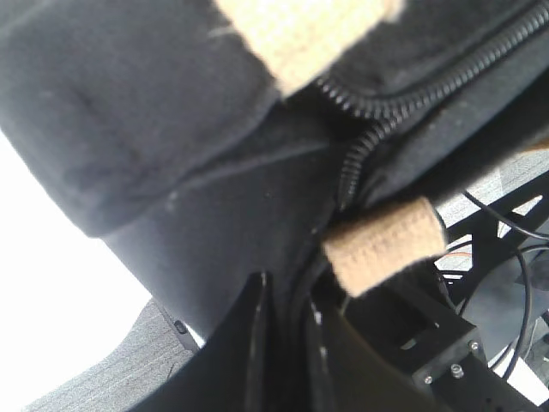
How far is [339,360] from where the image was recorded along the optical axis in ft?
0.262

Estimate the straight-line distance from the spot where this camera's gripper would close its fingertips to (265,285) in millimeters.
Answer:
13

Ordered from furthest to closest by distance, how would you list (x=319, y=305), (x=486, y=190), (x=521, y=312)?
(x=486, y=190) → (x=521, y=312) → (x=319, y=305)

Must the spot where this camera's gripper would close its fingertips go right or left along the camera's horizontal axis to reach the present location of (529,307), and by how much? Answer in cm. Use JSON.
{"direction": "right", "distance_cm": 21.3}

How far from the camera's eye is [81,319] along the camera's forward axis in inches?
11.10

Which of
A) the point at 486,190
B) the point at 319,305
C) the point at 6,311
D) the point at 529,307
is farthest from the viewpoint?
the point at 486,190

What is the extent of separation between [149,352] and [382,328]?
81.5 centimetres

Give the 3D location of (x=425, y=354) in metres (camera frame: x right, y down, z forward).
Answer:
(0.128, 0.139, 0.363)

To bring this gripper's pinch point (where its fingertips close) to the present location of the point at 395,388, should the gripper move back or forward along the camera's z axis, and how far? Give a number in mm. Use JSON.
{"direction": "back", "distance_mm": 50}

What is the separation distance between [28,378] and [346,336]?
0.277m

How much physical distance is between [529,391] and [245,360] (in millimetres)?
618

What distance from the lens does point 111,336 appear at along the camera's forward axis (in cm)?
29.3

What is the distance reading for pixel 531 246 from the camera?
44.3 centimetres

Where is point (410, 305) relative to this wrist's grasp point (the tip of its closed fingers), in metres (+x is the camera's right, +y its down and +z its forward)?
(0.135, 0.083, 0.308)

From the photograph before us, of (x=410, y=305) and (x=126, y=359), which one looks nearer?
(x=410, y=305)

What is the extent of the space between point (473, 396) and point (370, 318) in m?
0.123

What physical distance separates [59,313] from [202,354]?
0.234 metres

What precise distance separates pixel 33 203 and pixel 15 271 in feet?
0.146

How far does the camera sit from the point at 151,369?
108.8cm

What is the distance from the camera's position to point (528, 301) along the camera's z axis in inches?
14.29

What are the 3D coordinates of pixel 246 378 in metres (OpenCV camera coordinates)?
(-0.005, 0.032, 0.072)

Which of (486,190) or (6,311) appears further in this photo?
(486,190)

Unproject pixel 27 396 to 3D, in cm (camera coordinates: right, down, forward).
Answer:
(-16.5, 13.7, 28.3)

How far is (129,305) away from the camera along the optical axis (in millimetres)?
292

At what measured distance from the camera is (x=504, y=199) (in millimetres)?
458

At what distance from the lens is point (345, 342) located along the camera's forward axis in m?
0.086

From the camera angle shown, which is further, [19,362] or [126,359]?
[126,359]
